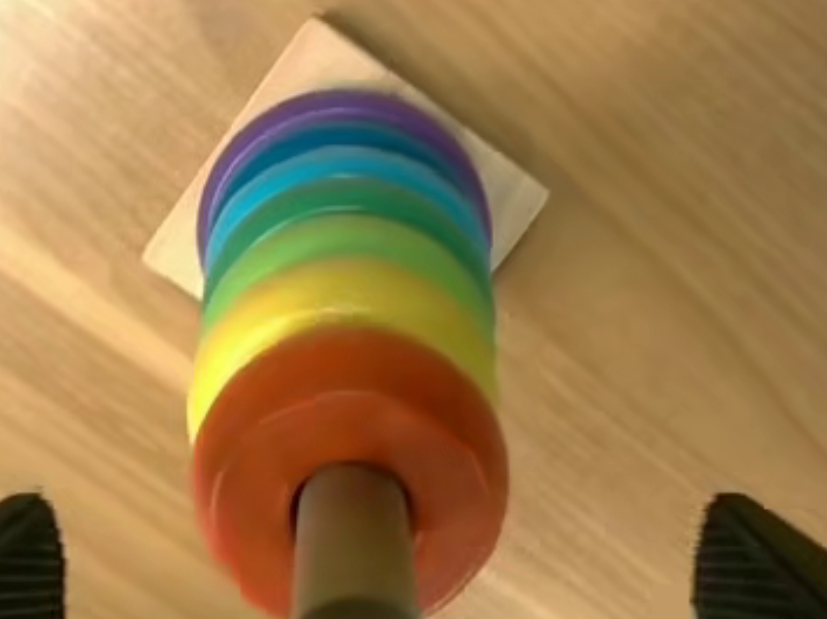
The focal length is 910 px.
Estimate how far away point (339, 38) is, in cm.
24.0
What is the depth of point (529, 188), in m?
0.25
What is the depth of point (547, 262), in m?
0.28
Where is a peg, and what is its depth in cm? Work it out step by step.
Position in the image: (351, 550)
Edges: (293, 585), (414, 585)
Apparent size = 414 − 293 = 121 px
Real size ≈ 1.3 cm
Depth = focal length × real size ÷ apparent size = 910 × 1.3 ÷ 121 = 9.8 cm
